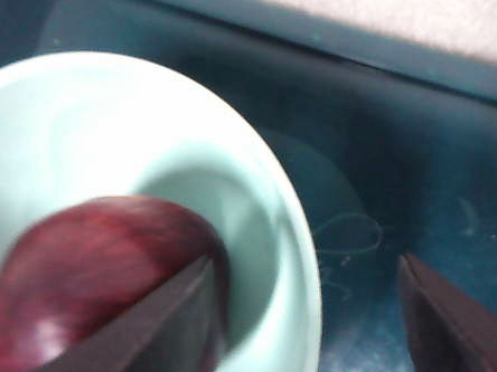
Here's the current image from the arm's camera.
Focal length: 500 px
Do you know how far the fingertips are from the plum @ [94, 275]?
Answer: 4.9 centimeters
